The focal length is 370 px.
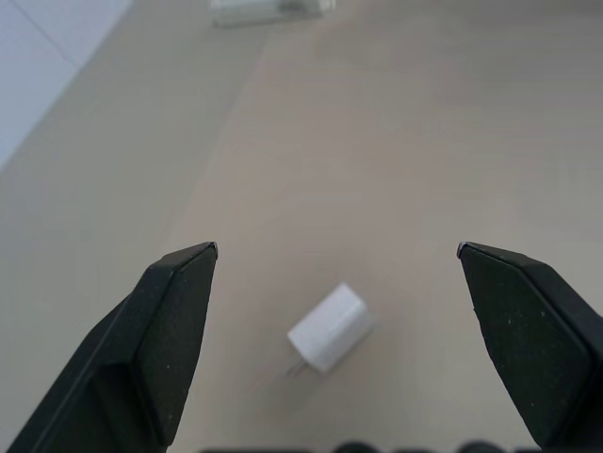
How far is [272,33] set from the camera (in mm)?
449

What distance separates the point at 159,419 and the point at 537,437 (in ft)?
0.233

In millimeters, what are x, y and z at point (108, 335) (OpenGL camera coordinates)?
(-32, -18, -61)

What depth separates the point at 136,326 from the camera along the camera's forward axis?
6.2 centimetres

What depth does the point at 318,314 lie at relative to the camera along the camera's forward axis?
0.664ft

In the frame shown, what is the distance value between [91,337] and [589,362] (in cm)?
8.0

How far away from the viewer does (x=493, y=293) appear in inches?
3.40

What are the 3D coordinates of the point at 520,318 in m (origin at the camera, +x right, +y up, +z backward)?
(0.044, -0.018, -0.075)

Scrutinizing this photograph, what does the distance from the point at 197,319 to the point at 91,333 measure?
1.09 inches

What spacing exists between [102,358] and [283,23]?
478mm

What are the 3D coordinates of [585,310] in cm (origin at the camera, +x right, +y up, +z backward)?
(5.0, -1.4, -6.4)

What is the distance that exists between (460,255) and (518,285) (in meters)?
0.031

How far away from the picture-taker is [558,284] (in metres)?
0.070

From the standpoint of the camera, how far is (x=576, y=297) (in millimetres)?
67

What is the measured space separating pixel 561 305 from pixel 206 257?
76mm

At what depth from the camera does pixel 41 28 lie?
577mm

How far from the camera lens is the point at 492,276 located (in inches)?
3.41

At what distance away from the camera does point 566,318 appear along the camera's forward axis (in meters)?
0.063
